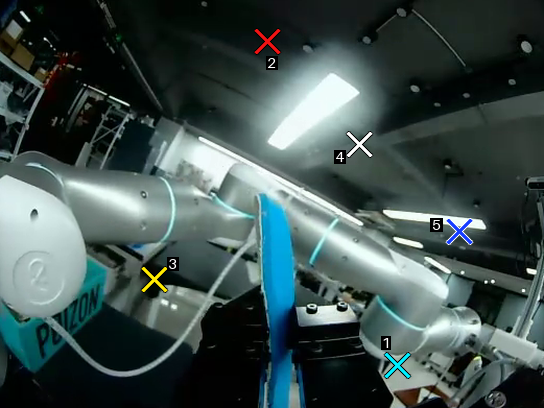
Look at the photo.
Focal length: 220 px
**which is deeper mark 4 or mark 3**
mark 4

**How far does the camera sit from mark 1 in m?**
2.28

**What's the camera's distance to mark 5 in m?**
3.48

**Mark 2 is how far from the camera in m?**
2.07

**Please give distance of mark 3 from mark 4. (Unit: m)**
2.83

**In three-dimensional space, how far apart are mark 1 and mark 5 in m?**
3.13

